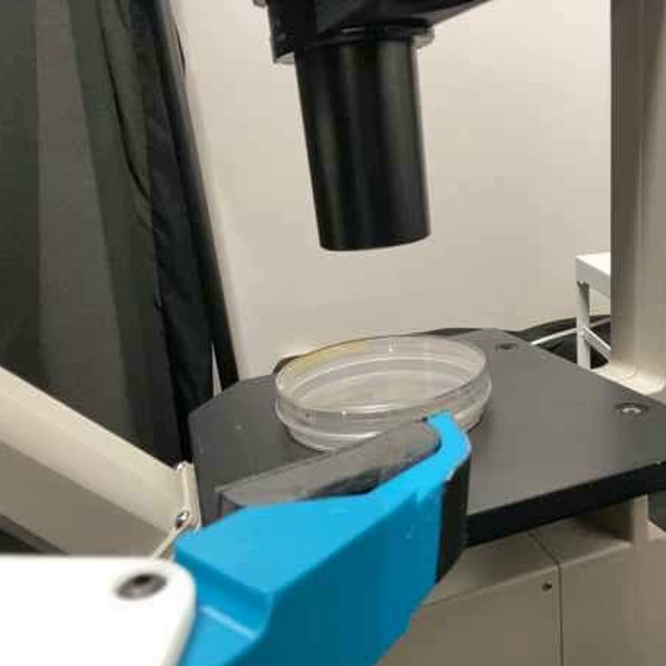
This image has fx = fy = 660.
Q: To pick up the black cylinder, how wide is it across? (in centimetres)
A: That'd be about 4.2 cm.
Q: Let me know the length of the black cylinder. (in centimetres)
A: close to 7.0 cm
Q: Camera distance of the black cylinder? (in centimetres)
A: It's roughly 22.9 cm from the lens.
